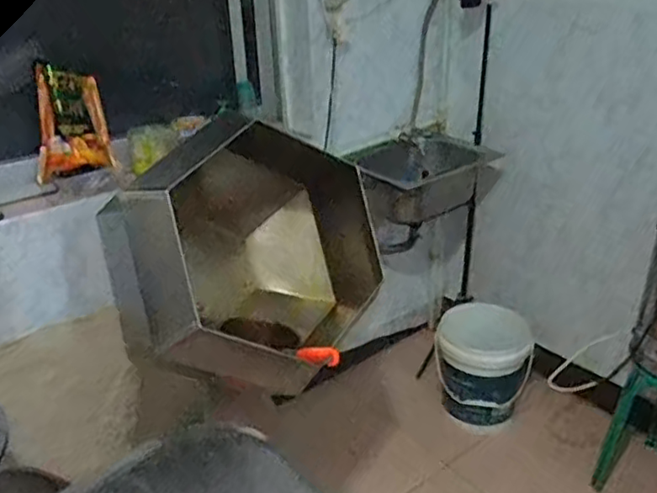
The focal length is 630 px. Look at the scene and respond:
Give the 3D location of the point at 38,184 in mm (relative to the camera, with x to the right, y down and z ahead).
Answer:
(-733, -156, 1594)

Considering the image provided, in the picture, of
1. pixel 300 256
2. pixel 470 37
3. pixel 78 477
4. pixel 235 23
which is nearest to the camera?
pixel 300 256

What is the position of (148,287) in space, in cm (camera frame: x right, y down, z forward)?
(-32.0, 7.2, 112.0)

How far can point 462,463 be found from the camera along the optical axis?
6.789 ft

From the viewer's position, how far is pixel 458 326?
228.9cm

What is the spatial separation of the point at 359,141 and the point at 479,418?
3.195 ft

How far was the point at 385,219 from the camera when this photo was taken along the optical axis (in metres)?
2.197

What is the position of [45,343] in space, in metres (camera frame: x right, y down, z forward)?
(-0.731, 0.251, 1.632)

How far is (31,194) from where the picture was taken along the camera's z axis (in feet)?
5.223

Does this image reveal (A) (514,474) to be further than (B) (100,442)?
Yes

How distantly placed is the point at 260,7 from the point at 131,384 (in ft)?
3.809

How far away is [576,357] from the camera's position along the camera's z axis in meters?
1.971

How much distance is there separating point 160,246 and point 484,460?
1.442 meters

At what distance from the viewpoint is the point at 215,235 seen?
1.489 m

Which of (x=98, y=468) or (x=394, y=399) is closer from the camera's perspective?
(x=98, y=468)

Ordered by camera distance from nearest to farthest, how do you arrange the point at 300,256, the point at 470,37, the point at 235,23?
the point at 300,256 → the point at 235,23 → the point at 470,37

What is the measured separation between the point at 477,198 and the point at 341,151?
0.580m

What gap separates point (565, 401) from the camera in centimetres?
199.0

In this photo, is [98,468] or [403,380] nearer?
[98,468]

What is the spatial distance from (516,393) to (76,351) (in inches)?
51.90

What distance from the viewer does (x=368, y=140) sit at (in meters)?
2.084

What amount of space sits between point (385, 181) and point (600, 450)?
1.108m

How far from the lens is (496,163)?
221.6cm
